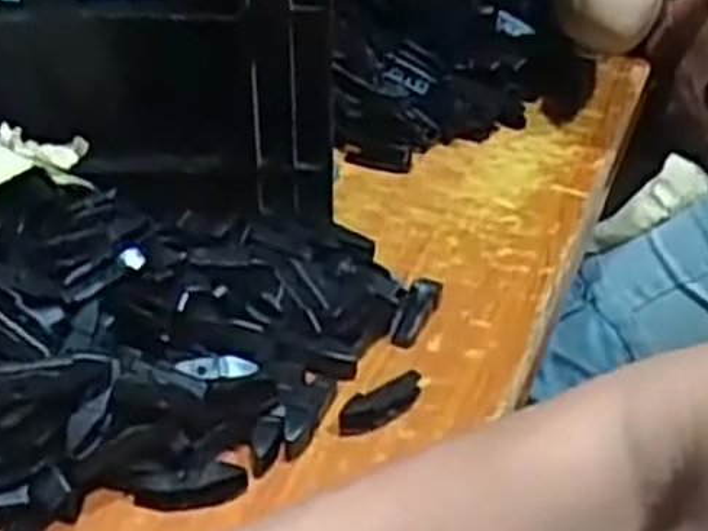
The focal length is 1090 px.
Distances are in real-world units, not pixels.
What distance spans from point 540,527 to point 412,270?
34.9 cm

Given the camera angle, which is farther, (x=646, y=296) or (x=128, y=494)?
(x=646, y=296)

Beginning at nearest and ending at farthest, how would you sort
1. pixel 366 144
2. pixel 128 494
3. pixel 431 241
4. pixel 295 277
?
pixel 128 494 < pixel 295 277 < pixel 431 241 < pixel 366 144

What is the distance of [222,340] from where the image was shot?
56.6cm

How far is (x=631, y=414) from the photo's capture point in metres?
0.331

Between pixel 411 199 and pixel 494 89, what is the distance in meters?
0.132

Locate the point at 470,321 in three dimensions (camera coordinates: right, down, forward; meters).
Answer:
(0.066, 0.032, 0.625)

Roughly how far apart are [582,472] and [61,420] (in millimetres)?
257

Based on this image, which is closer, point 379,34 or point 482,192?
point 482,192

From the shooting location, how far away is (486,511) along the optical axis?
1.096 feet

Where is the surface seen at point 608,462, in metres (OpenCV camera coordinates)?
(0.074, 0.057, 0.324)

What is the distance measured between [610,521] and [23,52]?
0.446 meters

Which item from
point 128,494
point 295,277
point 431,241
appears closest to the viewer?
point 128,494

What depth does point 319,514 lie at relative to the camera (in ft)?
1.173

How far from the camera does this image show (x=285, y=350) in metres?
0.590

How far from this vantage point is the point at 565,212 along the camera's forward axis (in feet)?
2.341

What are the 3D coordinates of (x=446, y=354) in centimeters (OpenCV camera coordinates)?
(5.0, 4.9, 60.4)

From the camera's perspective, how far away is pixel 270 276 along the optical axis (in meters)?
0.612

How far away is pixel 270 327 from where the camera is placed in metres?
0.578

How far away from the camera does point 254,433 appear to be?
1.780ft

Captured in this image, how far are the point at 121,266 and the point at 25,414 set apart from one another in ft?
0.329

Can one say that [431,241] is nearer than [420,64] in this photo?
Yes

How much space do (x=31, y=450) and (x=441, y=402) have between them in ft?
0.688
